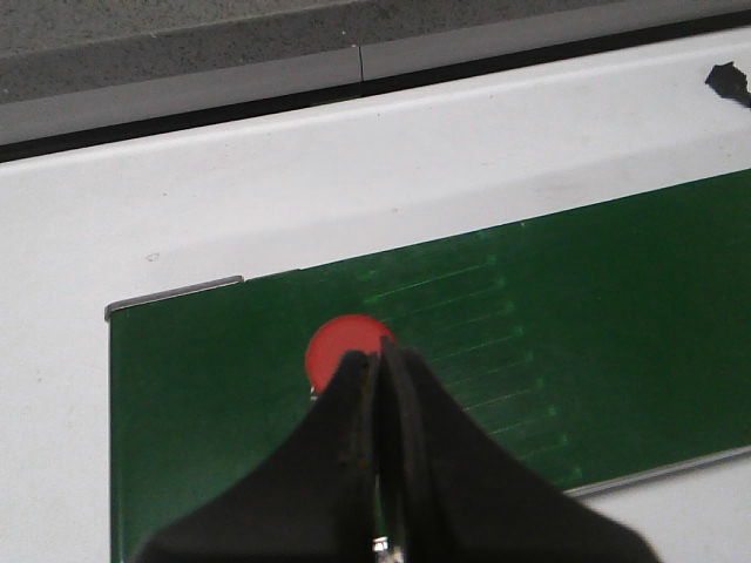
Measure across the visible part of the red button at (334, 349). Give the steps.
Real size ≈ 4.4 cm
Opposite edges: (306, 369), (376, 320)
Size in the image = √((376 − 306)² + (369 − 320)²) = 85 px
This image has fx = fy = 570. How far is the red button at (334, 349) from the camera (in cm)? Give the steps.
Depth = focal length × real size / size in the image = 570 × 4.4 / 85 = 29.5 cm
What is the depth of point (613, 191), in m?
0.426
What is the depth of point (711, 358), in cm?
29.8
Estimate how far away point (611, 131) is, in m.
0.453
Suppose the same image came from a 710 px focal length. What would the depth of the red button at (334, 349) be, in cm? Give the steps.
Depth = focal length × real size / size in the image = 710 × 4.4 / 85 = 36.8 cm
